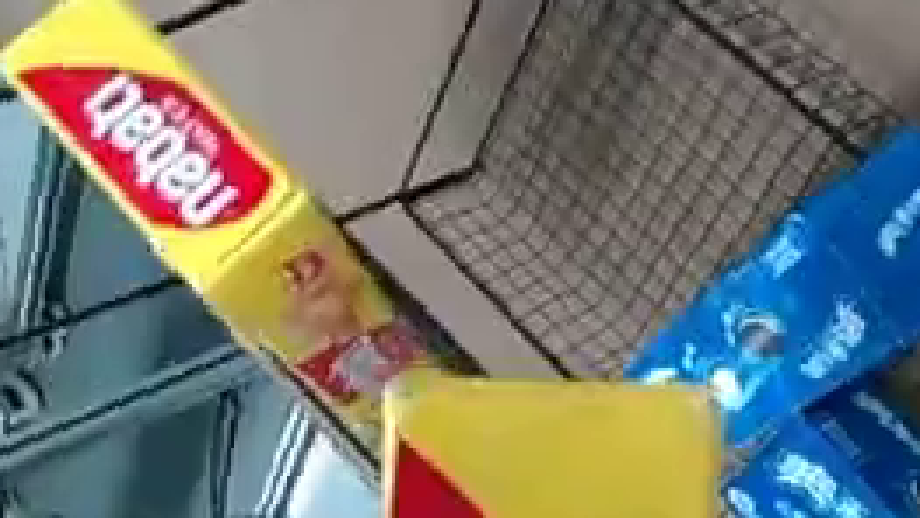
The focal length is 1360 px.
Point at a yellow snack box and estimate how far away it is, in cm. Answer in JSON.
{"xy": [197, 183], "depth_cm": 34.3}
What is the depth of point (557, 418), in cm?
12.9
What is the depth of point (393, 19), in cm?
67.4
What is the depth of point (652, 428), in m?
0.129
